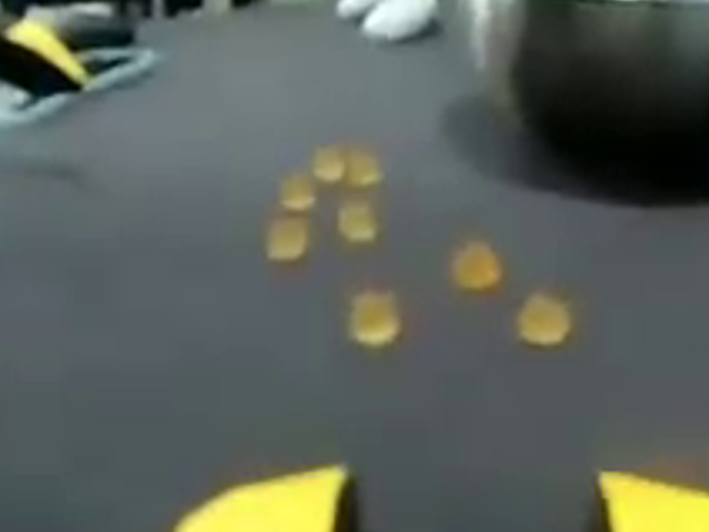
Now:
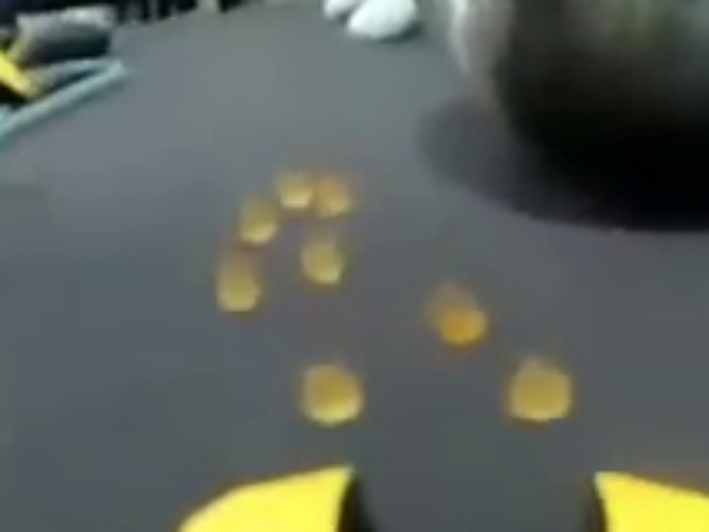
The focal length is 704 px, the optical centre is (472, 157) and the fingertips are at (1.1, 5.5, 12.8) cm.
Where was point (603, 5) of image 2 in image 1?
[606, 12]
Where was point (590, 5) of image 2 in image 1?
[594, 12]
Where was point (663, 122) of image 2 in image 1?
[660, 121]
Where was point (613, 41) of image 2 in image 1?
[614, 46]
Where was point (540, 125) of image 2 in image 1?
[550, 121]
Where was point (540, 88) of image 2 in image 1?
[551, 88]
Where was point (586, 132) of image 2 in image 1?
[593, 129]
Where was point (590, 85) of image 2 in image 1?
[597, 87]
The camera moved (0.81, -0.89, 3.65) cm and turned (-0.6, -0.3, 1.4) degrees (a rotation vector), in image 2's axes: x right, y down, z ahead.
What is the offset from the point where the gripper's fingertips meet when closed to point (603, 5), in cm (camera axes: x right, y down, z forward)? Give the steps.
Same point in image 1: (606, 12)
Lens distortion: small
With the camera's turn undone = (606, 12) rotated by (0.6, 0.3, -1.4) degrees = (606, 1)
Shift in y = 1 - 5 = -4 px, too small to triangulate
Depth: about 20.8 cm
Right of the camera: about 4.0 cm
Down from the camera: about -4.6 cm
From the fingertips = (right, down, depth) - fingertips = (4.0, -4.6, 20.8) - (1.1, 5.5, 12.8) = (2.9, -10.1, 8.0) cm
Is that point where the fingertips would close? no
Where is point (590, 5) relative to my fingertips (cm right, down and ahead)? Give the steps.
Same point in image 1: (594, 12)
Lens distortion: small
With the camera's turn undone = (594, 12) rotated by (0.6, 0.3, -1.4) degrees = (594, 1)
Shift in x = 594 - 590 = 4 px, too small to triangulate
Depth: about 20.9 cm
Right of the camera = (x - centre x) * depth / focal length = (590 - 472) * 20.9 / 704 = 3.5 cm
Down from the camera = (y - centre y) * depth / focal length = (5 - 157) * 20.9 / 704 = -4.5 cm
From the fingertips = (right, down, depth) - fingertips = (3.5, -4.5, 20.9) - (1.1, 5.5, 12.8) = (2.4, -10.0, 8.1) cm
Is that point where the fingertips would close? no
